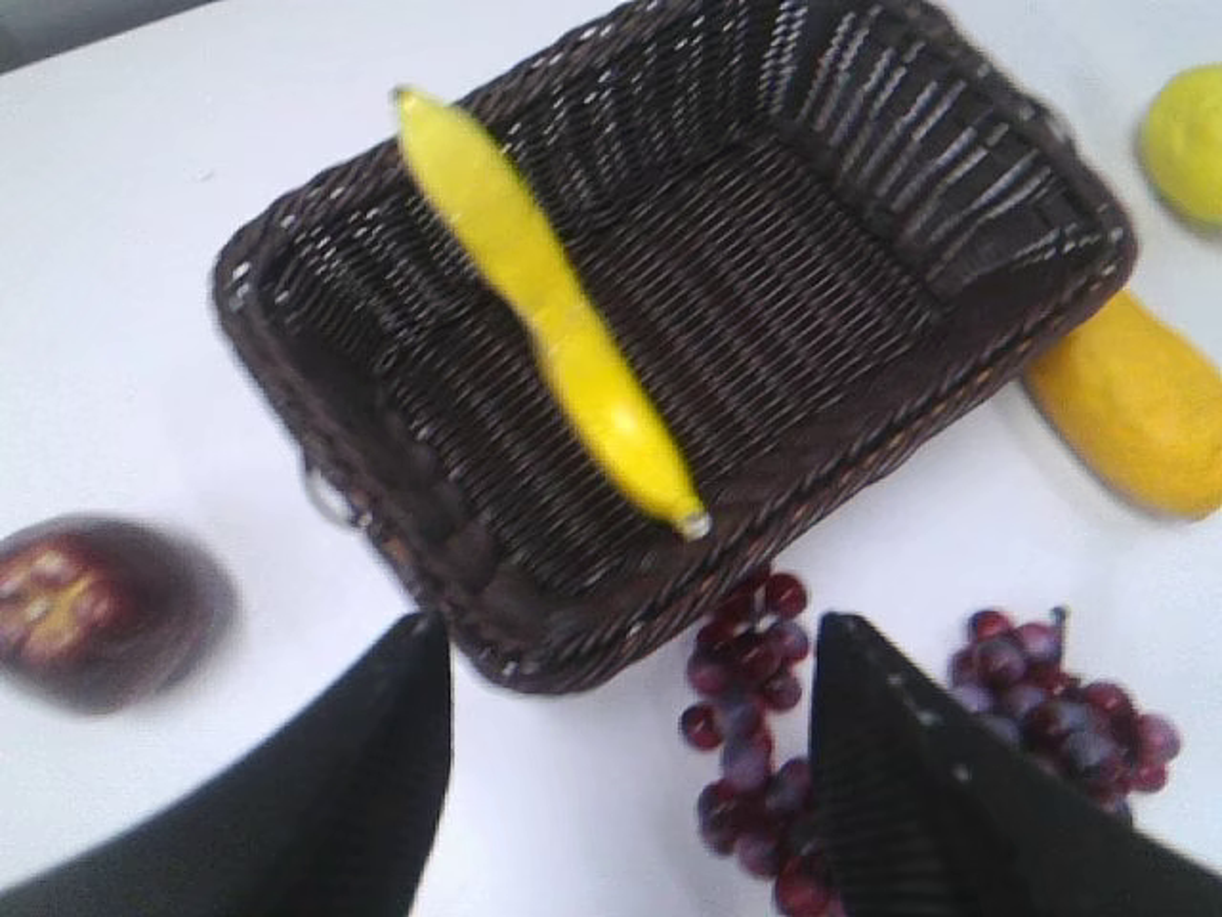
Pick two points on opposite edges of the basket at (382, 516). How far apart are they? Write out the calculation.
Physical span: about 28.2 cm
Opposite edges: (354, 510), (969, 42)
Apparent span = sqrt((969 - 354)^2 + (510 - 42)^2) = 773 px
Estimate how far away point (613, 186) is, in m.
0.42
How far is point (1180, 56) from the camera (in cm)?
45.2
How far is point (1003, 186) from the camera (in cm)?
35.5
